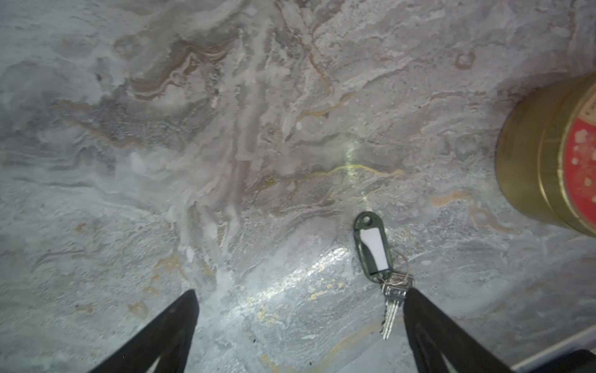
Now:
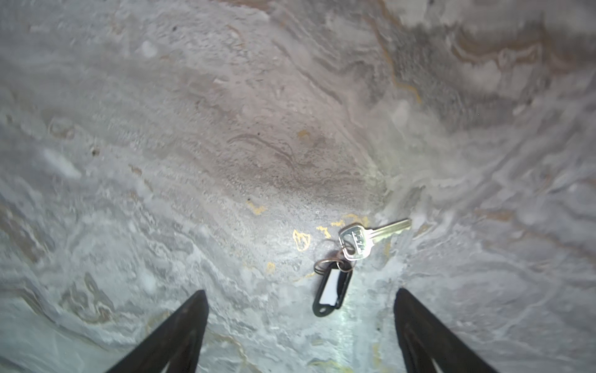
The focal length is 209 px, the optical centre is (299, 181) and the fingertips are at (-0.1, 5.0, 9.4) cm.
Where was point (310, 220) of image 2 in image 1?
[134, 289]
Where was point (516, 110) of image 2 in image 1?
[213, 103]
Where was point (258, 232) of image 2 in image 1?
[102, 328]
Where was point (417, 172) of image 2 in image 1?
[182, 195]
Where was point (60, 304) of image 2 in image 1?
out of view
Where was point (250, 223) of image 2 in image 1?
[91, 324]
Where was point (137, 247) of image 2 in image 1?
out of view
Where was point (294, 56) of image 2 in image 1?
[35, 178]
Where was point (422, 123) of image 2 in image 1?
[157, 158]
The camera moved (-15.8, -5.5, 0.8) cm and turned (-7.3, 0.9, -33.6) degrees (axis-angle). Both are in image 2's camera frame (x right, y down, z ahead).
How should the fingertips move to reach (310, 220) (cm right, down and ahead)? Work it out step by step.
Match in image 1: (134, 289)
Lens distortion: small
With the camera's turn undone = (134, 289) rotated by (7.3, -0.9, 33.6) degrees = (108, 154)
Parallax in x = 108 - 310 = -202 px
Pixels from centre = 108 - 299 = -191 px
Depth = (focal length × move right - pixels from centre × move ahead) / parallax = (209 × (-15.8) - (-191) × 0.8) / (-202) = (-3302.2 - (-152.8)) / (-202) = -3149.4 / (-202) = 15.6 cm
Right of the camera ≈ 0.8 cm
Down from the camera ≈ 2.7 cm
Offset = (right, down, depth) - fingertips = (0.8, 2.7, 15.6) - (-0.1, 5.0, 9.4) = (0.9, -2.3, 6.2) cm
Between the fingers? no
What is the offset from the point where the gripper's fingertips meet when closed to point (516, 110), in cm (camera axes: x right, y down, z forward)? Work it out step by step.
Match in image 1: (213, 103)
Lens distortion: small
With the camera's turn undone = (213, 103) rotated by (7.3, -0.9, 33.6) degrees = (273, 33)
Parallax in x = 273 - 516 = -243 px
Pixels from centre = 273 - 299 = -26 px
Depth = (focal length × move right - pixels from centre × move ahead) / parallax = (209 × (-15.8) - (-26) × 0.8) / (-243) = (-3302.2 - (-20.8)) / (-243) = -3281.4 / (-243) = 13.5 cm
Right of the camera ≈ 14.0 cm
Down from the camera ≈ -4.3 cm
Offset = (right, down, depth) - fingertips = (14.0, -4.3, 13.5) - (-0.1, 5.0, 9.4) = (14.1, -9.3, 4.1) cm
Between the fingers? no
